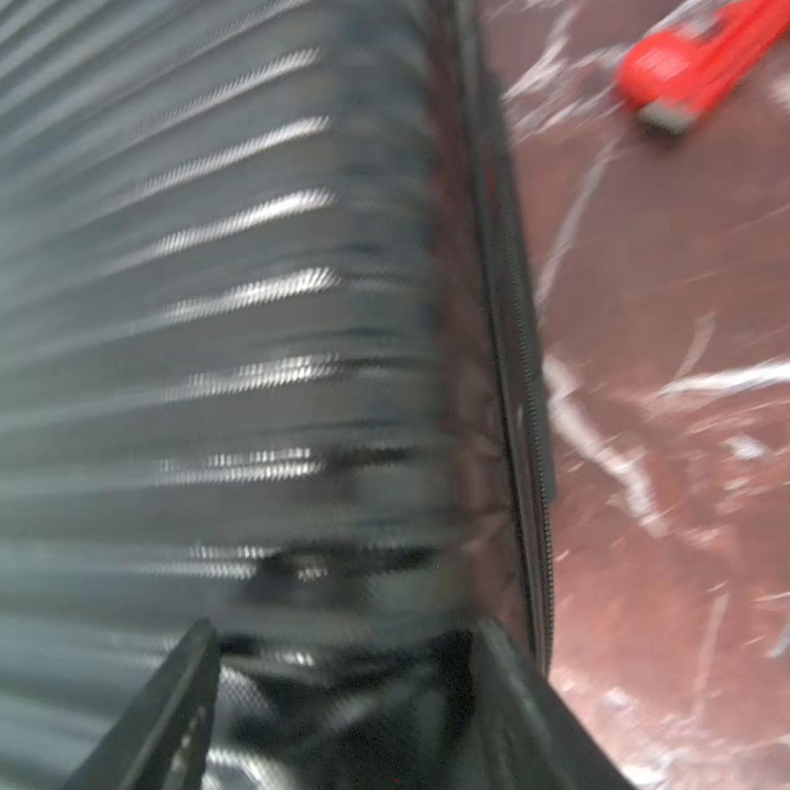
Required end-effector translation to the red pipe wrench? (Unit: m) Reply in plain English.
0.194 meters to the right, 0.127 meters up and 0.247 meters forward in the gripper frame.
